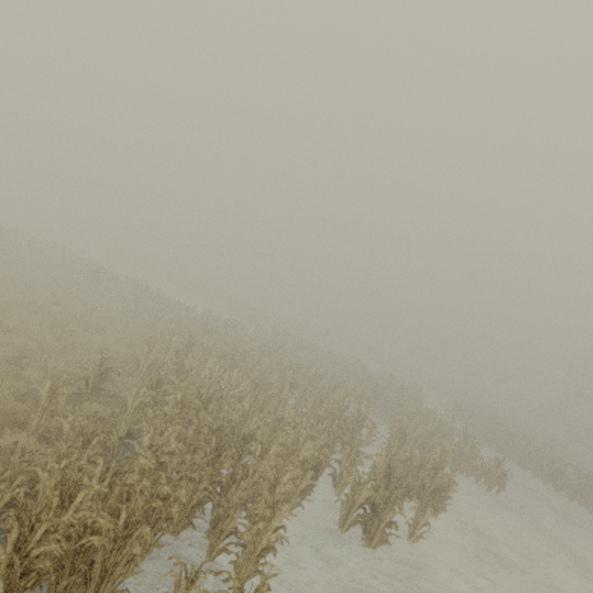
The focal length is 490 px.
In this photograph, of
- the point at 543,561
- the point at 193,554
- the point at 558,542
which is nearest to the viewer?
the point at 193,554

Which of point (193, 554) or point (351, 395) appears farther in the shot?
point (351, 395)

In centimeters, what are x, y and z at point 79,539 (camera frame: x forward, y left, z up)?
(642, 266, -308)

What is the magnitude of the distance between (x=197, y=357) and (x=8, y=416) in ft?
24.9

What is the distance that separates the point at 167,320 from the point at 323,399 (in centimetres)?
937

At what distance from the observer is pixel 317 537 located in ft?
36.7

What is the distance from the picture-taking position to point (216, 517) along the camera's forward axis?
9332 mm

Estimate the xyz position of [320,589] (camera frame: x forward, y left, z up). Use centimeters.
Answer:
(917, -52, -571)

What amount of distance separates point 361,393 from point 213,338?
9.55 meters

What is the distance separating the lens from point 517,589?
12.3 metres

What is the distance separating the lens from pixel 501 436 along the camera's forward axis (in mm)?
34077

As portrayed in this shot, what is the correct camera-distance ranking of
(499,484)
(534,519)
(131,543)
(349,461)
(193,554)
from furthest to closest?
(499,484)
(534,519)
(349,461)
(193,554)
(131,543)

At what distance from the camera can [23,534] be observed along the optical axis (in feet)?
18.6

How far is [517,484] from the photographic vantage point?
1002 inches

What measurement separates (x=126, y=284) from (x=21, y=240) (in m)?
7.42

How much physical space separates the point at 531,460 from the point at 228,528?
29429mm

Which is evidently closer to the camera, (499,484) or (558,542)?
(558,542)

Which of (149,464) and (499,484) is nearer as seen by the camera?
(149,464)

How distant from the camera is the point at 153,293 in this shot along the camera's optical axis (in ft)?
106

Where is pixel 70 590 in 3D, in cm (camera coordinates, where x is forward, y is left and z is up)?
(639, 277, -373)
